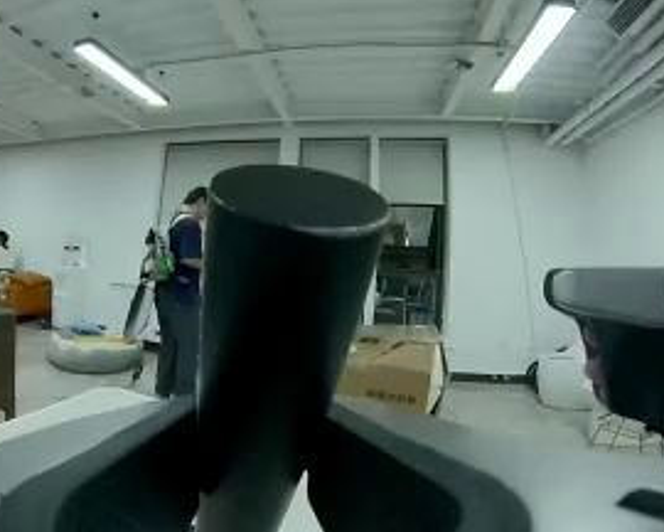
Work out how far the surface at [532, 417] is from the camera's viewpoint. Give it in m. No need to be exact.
2.95 m.
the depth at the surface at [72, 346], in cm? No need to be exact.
280 cm.
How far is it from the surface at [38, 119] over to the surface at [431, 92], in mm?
5114 mm.
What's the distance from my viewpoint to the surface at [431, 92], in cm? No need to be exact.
359 cm.
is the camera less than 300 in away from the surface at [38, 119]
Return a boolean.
True
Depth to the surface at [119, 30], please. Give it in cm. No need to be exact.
225 cm.
